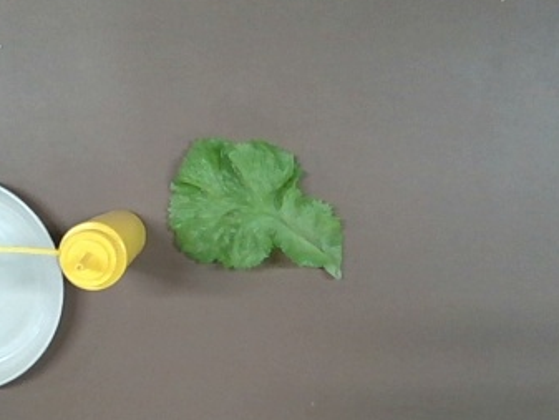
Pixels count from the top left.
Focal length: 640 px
### Say the depth of the surface at (x=425, y=276). Measure in mm.
594

### How far off is the surface at (x=418, y=10) from whoever took this picture, in mm?
580

### What depth would a depth sensor at the camera report for the surface at (x=453, y=266), in mm?
596

### Between the surface at (x=80, y=45) and the surface at (x=503, y=273), how far is it, in mm?
423

### What's the distance from my viewpoint to the surface at (x=405, y=75), in mm?
582

### I need to know if the surface at (x=151, y=233) is closer than 1000 mm to the camera.
yes

### i need the depth for the surface at (x=503, y=273)
Measure in mm.
600

